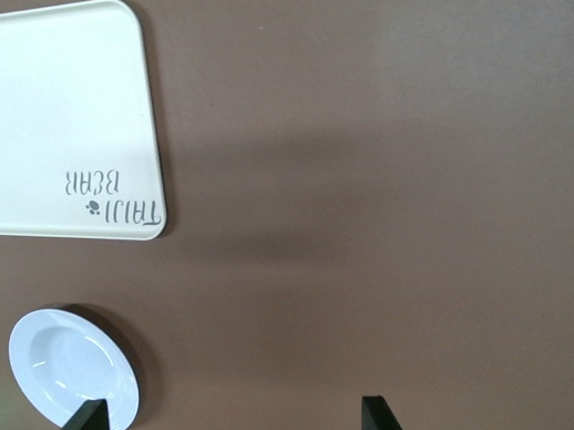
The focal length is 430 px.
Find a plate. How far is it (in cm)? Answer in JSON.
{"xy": [74, 369], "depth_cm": 64.0}
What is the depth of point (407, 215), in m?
0.437
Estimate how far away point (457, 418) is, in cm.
49.8
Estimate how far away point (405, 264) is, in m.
0.455
